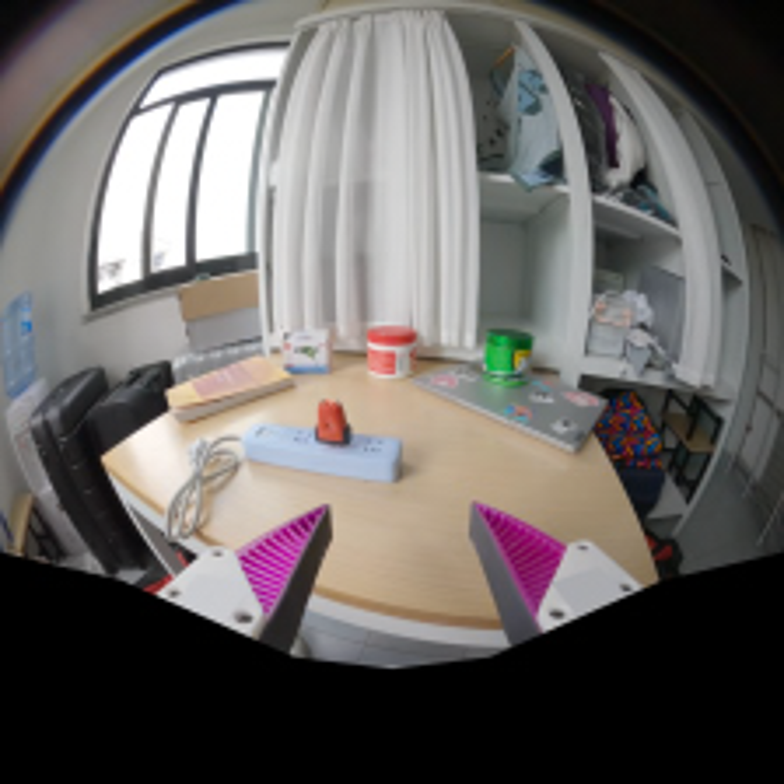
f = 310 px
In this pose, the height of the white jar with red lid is 3.5 inches.
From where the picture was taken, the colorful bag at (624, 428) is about 27.8 inches away.
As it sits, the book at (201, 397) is 1.2 inches tall.
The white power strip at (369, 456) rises 1.3 inches from the table.
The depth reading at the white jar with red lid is 22.4 inches.
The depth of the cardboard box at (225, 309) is 35.0 inches.
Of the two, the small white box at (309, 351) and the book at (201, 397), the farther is the small white box.
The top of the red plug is 3.2 inches above the table.
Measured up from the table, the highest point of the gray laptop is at 0.7 inches.
